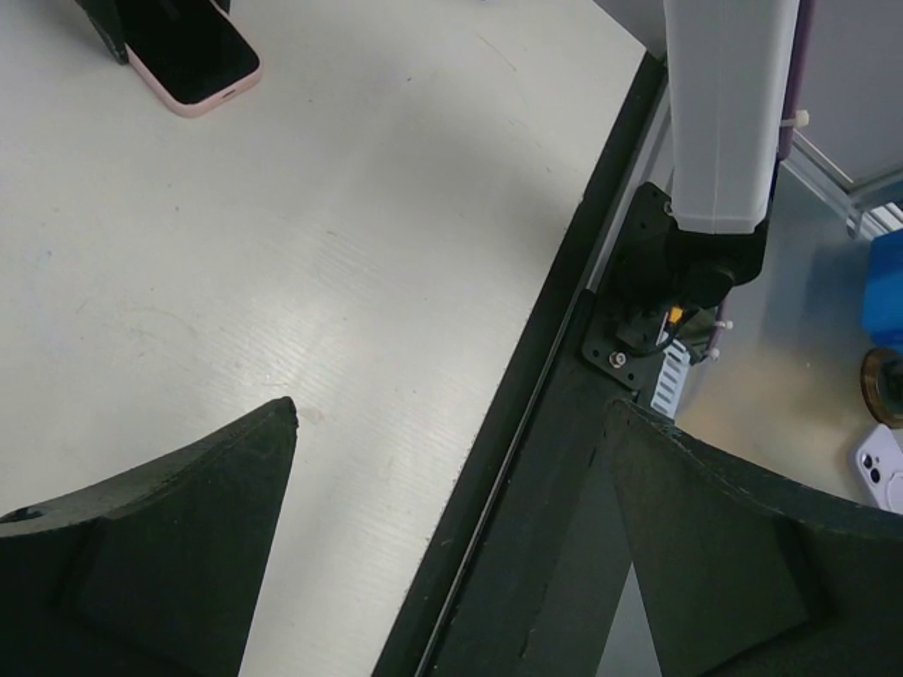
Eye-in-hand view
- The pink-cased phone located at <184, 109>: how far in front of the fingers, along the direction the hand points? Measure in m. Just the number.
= 0.275
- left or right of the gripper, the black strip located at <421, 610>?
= left
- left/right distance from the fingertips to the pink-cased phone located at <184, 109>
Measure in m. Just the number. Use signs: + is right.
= -0.180
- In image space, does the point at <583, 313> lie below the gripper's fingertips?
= no
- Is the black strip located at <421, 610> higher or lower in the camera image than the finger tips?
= lower
